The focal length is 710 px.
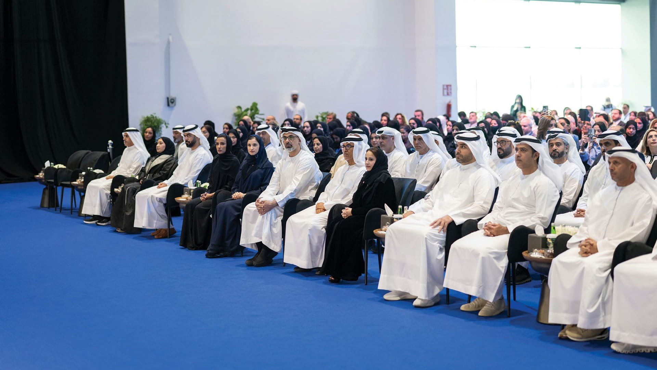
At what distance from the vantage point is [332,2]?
64.2 ft

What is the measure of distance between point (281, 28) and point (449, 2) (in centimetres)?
488

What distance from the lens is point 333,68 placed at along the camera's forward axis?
65.1ft

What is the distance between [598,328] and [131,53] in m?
14.6

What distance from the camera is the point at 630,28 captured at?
24.6 metres

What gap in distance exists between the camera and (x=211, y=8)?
716 inches

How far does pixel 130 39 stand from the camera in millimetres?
16828

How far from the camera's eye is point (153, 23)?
1697cm

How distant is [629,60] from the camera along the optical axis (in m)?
24.8

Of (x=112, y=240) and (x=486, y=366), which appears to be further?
(x=112, y=240)

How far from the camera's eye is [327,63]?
19.7 m

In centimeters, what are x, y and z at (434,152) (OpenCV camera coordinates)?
(128, -38, 847)

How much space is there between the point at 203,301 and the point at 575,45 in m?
21.5

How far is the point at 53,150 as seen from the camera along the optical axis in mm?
17469

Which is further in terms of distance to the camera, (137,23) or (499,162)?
(137,23)

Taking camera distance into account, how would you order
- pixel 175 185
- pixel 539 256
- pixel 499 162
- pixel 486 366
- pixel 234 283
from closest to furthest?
1. pixel 486 366
2. pixel 539 256
3. pixel 234 283
4. pixel 499 162
5. pixel 175 185

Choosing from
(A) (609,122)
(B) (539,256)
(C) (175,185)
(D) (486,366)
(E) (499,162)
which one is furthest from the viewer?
(A) (609,122)

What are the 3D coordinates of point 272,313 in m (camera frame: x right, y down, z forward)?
(-0.42, 0.98, 5.35)

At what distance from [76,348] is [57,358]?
0.19 metres

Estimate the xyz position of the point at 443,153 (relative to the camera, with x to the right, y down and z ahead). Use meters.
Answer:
(1.41, -0.38, 8.66)

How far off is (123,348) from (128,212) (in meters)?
5.11

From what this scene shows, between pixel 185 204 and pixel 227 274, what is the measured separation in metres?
1.94

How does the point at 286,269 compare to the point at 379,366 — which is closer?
the point at 379,366
